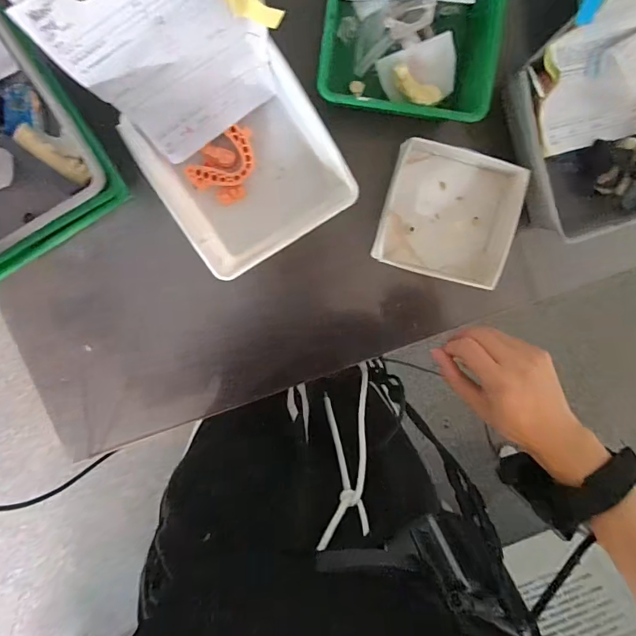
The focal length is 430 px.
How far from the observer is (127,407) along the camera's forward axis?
1.699ft

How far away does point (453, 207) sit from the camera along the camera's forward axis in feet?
1.52

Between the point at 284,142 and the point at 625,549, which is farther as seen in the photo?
the point at 284,142

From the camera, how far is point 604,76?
0.38 meters

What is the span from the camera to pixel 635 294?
5.333 feet

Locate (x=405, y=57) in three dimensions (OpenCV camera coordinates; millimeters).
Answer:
(83, -251, 388)

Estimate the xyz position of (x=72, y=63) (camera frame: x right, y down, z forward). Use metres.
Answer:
(-0.163, -0.170, 0.262)

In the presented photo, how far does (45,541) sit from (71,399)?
1347mm

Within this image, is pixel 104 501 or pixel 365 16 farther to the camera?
pixel 104 501

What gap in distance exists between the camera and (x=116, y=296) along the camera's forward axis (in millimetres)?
493

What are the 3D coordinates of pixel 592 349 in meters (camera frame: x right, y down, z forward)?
(1.127, 0.111, 1.836)

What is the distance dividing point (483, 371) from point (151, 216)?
14.83 inches

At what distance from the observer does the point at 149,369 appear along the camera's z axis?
1.728ft

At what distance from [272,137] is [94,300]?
27.2 centimetres

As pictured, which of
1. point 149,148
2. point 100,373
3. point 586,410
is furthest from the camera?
point 586,410

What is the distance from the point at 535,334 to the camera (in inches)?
75.35

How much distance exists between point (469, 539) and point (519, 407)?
11.6 cm

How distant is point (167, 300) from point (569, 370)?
6.303 ft

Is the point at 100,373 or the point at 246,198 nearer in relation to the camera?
the point at 246,198

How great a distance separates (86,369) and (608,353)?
6.446 ft

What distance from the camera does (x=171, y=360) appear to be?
536 millimetres

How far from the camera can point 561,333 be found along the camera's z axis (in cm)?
187.3

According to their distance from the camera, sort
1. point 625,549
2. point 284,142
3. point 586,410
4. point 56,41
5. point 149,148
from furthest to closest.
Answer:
1. point 586,410
2. point 284,142
3. point 149,148
4. point 625,549
5. point 56,41
